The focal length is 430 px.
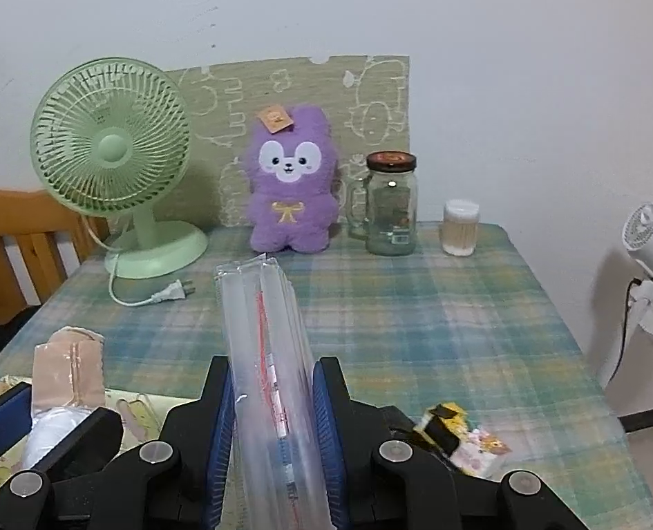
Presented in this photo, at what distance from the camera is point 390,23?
1.885 ft

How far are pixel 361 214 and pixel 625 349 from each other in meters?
0.579

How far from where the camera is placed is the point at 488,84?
2.013ft

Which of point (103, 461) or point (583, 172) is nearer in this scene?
point (103, 461)

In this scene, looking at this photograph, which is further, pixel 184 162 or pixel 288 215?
pixel 288 215

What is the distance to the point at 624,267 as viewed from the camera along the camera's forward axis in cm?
76.1

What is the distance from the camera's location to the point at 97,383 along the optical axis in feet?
0.437

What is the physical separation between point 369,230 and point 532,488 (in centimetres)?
55.8

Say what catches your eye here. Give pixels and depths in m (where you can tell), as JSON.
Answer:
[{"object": "clear air-cushion plastic sleeve", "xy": [277, 396]}, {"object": "plaid tablecloth", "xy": [450, 327], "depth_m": 0.474}]

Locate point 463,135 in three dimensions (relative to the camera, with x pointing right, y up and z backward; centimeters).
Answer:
(23.0, 21.0, -65.7)

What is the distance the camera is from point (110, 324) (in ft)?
1.614

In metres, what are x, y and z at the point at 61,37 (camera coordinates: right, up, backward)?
(-0.451, 0.405, -0.562)

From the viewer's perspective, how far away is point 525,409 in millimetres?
358

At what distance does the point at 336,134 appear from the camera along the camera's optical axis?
0.663 metres

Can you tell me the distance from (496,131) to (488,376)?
43.1 centimetres

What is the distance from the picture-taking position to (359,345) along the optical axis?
17.95 inches

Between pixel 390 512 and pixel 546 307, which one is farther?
pixel 546 307

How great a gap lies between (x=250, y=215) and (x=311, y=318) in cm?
21.6
